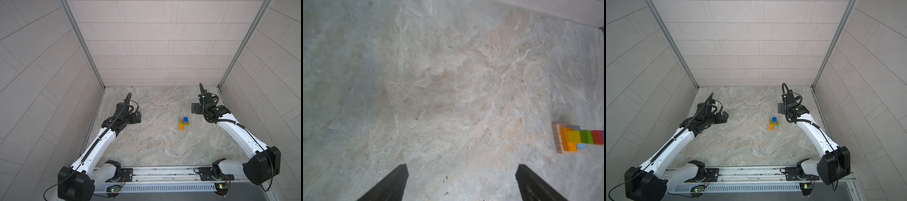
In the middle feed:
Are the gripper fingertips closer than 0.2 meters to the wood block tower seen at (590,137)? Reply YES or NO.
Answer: NO
